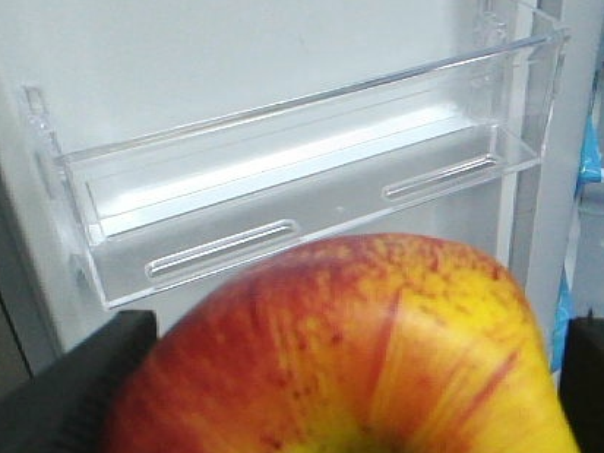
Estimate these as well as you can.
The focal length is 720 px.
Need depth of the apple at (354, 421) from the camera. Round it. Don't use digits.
Three inches.

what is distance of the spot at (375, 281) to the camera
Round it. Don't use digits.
Four inches.

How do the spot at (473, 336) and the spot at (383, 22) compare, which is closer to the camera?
The spot at (473, 336).

